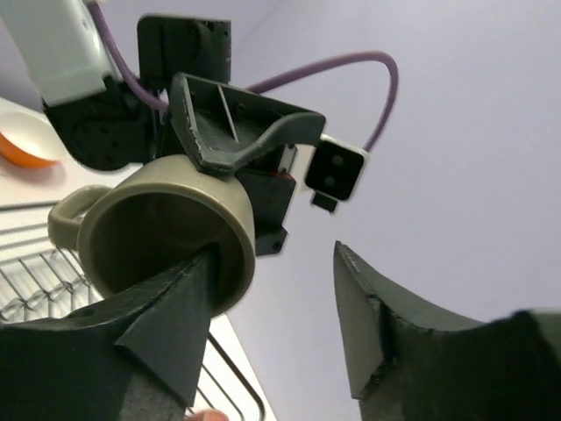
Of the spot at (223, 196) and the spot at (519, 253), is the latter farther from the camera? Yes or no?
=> yes
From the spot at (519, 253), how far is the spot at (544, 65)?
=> Roughly 11.8 inches.
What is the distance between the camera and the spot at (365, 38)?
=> The spot at (365, 38) sits about 27.6 inches away.
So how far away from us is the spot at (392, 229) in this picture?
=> The depth is 24.3 inches.
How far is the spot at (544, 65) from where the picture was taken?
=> It's roughly 21.4 inches from the lens.
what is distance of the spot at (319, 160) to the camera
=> I'd say 10.9 inches.
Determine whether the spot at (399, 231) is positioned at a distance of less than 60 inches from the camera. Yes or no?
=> yes
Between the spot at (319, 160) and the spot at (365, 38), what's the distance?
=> Somewhere around 21.3 inches.
